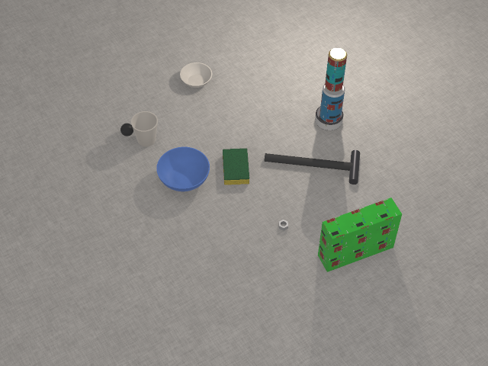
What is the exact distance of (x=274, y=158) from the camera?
268.0 cm

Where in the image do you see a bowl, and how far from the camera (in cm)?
[183,168], 267.7 cm

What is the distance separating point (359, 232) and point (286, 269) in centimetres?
24.0

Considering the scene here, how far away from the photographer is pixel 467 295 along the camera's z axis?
7.980ft

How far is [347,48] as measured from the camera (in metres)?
2.991

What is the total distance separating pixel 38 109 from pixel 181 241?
67.3 centimetres

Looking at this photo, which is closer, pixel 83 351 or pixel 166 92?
pixel 83 351

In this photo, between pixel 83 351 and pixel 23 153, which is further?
pixel 23 153

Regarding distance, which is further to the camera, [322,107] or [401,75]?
[401,75]

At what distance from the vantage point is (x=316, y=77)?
9.550 ft

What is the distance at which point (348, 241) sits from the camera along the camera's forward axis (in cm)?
238.6

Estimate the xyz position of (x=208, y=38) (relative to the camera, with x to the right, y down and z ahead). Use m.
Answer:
(-0.118, -0.481, 3.013)

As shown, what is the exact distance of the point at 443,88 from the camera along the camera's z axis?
113.69 inches

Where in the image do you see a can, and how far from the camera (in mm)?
(335, 69), 2583 mm

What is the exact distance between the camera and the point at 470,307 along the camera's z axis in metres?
2.410

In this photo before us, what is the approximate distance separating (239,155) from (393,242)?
52.5 centimetres

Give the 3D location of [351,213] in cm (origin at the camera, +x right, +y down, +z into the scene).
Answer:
(28.5, 8.1, 238.9)

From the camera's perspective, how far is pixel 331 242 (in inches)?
92.74

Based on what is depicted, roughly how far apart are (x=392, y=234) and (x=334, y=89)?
0.476 metres
